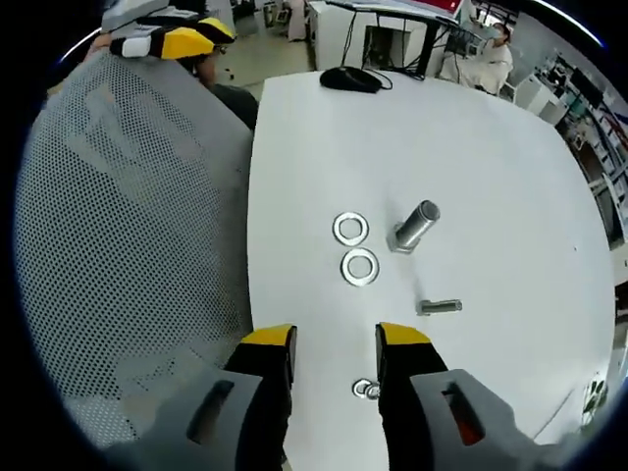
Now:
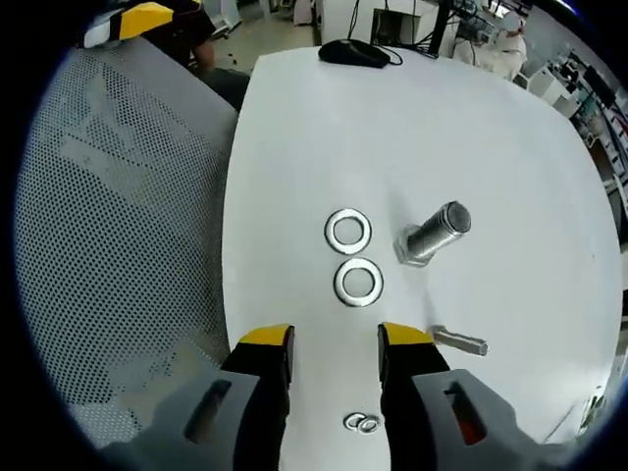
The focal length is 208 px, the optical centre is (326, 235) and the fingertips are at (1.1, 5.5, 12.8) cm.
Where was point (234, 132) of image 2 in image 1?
[251, 150]
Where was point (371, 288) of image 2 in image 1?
[370, 271]
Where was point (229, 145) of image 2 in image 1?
[245, 160]
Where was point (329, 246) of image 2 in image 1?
[335, 240]
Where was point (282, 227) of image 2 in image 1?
[298, 226]
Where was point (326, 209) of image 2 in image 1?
[331, 211]
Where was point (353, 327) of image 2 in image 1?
[356, 306]
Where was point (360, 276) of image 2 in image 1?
[361, 262]
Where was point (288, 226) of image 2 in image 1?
[303, 225]
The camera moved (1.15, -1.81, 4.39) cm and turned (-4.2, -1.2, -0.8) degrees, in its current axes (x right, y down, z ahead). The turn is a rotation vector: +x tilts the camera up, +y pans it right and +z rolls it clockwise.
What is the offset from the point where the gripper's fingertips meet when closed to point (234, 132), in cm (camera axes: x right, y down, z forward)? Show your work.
Match in image 1: (251, 150)
Lens distortion: too large to triangulate
Depth ~ 21.8 cm
Right of the camera ~ -11.6 cm
Down from the camera ~ -12.8 cm
Offset = (right, down, depth) - fingertips = (-11.6, -12.8, 21.8) - (1.1, 5.5, 12.8) = (-12.7, -18.3, 9.0) cm
Between the fingers? no
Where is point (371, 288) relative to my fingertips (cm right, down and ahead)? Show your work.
Match in image 1: (370, 271)
Lens distortion: small
Corrected for the turn = (370, 271) rotated by (4.2, 1.2, 0.8) degrees = (374, 256)
Shift in y = 256 - 288 = -32 px
Pixels from centre = 256 - 235 = 21 px
Depth = (focal length * move down - pixels from centre * move ahead) / shift = (208 * (-1.81) - 21 * 4.39) / (-32) = (-376.48 - 92.19) / (-32) = -468.67 / (-32) = 14.6 cm
Right of the camera ~ 3.3 cm
Down from the camera ~ 3.9 cm
Offset = (right, down, depth) - fingertips = (3.3, 3.9, 14.6) - (1.1, 5.5, 12.8) = (2.2, -1.6, 1.8) cm
Between the fingers? no
